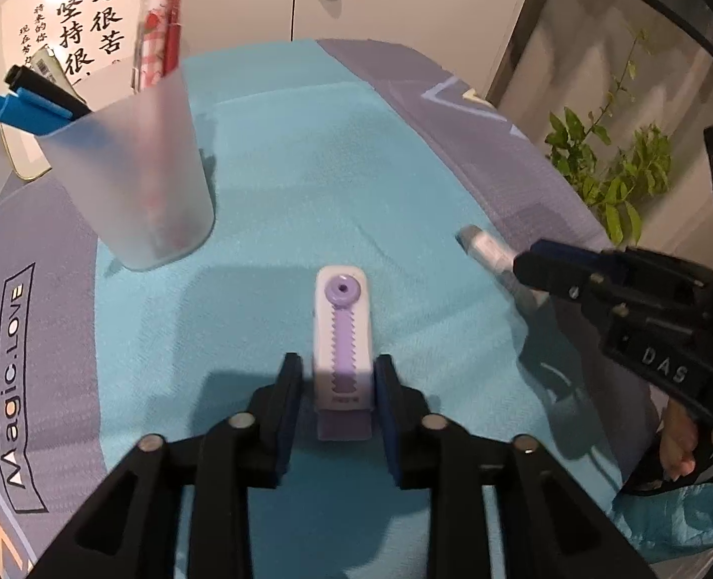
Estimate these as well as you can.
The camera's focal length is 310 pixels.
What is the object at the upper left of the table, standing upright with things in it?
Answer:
It is a translucent plastic cup holding pens.
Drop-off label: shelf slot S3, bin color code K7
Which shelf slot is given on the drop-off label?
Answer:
Slot S3
For the worktop seen at (289, 160) and point (183, 402), whose distance to the camera is larger?
Answer:
worktop seen at (289, 160)
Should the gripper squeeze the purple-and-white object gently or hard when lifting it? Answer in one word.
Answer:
Gently
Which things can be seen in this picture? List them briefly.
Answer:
Pen cup, pens, purple-and-white slider, small white item, tablecloth, green plant, black grippers
Find the distance between point (404, 439) and the camera. Use cm. Digits only.
Answer:
7.2
Which of these is closer to the viewer: the eraser seen at (344, 339) or point (139, 460)?
Answer:
point (139, 460)
Depth-wise, how much farther is point (212, 217) than point (187, 125) in cm? Digits only.
Answer:
5.4
